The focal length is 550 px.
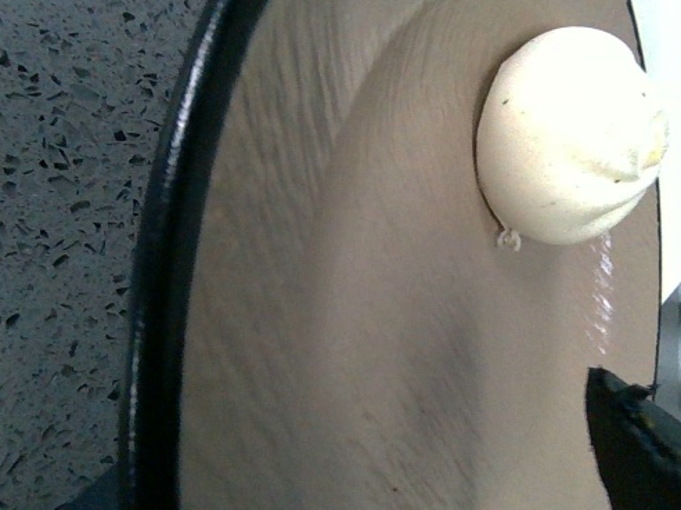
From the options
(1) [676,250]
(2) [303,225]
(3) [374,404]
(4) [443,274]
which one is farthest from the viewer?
(1) [676,250]

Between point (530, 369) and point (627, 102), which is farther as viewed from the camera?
point (530, 369)

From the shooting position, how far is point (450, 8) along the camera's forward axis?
0.111 metres

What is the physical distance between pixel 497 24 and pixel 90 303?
108 mm

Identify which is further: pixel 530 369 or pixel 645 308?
pixel 645 308

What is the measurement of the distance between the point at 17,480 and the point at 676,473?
0.098m

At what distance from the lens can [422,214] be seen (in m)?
0.129

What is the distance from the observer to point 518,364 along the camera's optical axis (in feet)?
0.571

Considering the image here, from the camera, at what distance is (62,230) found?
0.093 metres

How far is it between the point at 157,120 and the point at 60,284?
35 mm

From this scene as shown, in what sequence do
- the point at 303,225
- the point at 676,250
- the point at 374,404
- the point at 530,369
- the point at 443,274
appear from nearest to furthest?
the point at 303,225 < the point at 374,404 < the point at 443,274 < the point at 530,369 < the point at 676,250

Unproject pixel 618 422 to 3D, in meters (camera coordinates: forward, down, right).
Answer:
(0.087, 0.027, 0.045)

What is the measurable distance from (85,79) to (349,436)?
0.081 metres

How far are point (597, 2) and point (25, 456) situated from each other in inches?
6.88

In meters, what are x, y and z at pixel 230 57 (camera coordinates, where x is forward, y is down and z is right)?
(0.056, -0.020, -0.011)

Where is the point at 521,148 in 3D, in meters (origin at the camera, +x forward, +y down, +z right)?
(0.131, -0.026, 0.043)

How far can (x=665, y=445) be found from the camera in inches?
2.96

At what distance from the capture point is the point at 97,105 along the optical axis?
0.318ft

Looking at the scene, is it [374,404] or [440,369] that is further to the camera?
[440,369]

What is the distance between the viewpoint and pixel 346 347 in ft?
0.356

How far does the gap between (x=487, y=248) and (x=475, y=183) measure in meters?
0.020

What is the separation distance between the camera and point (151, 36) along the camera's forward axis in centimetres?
10.5

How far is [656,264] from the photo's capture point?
21.3 cm
